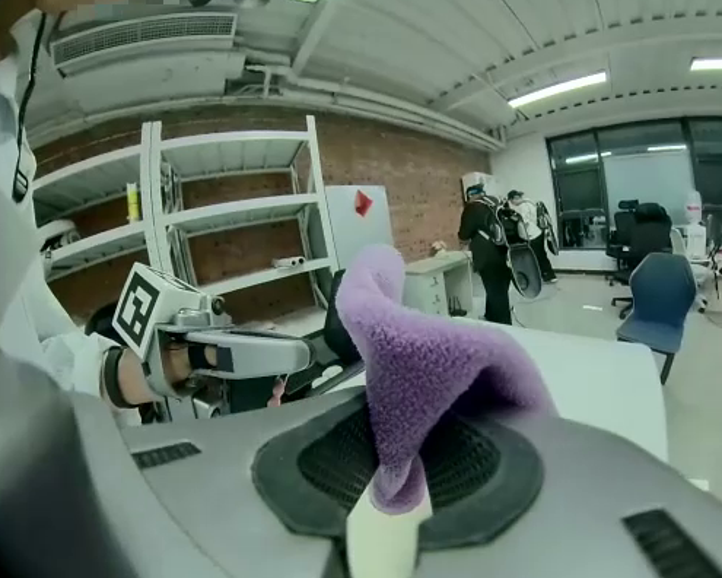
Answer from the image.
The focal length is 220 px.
| cloth visible | True |
